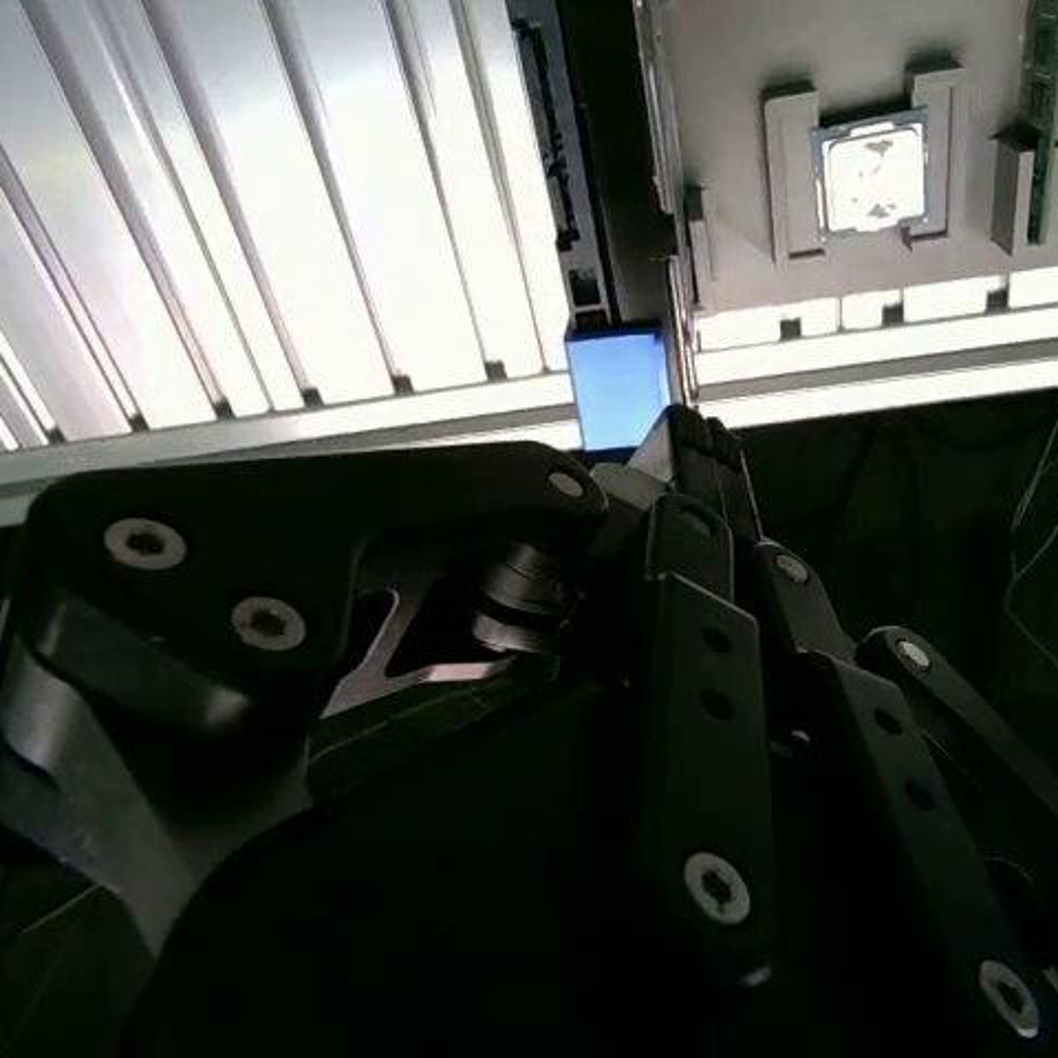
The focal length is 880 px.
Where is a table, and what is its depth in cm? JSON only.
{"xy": [256, 221], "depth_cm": 32.2}
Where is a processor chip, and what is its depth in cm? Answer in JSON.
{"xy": [873, 177], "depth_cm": 28.9}
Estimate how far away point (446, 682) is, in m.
0.11
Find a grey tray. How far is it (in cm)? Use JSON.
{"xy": [739, 265], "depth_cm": 32.0}
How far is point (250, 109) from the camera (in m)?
0.30
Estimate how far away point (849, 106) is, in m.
0.29
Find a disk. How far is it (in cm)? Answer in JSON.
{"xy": [613, 382], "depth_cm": 18.3}
